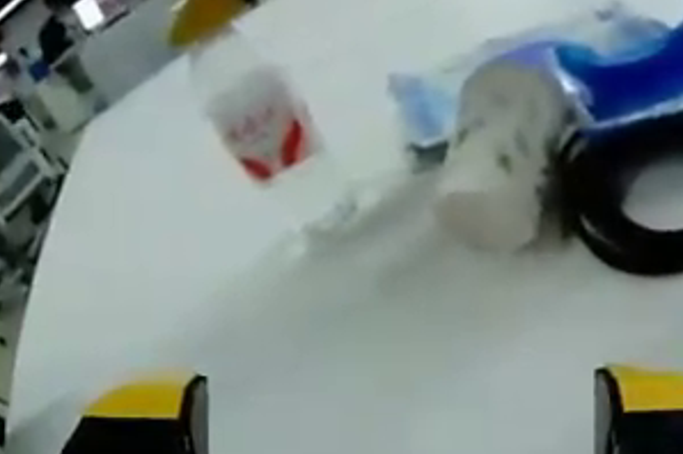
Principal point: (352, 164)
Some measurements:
> I need the 3D location of the blue plastic packet in the camera's coordinate frame (x right, y down, z forward). What is it in centimeters?
(15.4, -6.9, 25.3)
> Camera-frame coordinates of the bottle (x right, y down, z forward), in centimeters?
(-7.3, -3.1, 26.2)
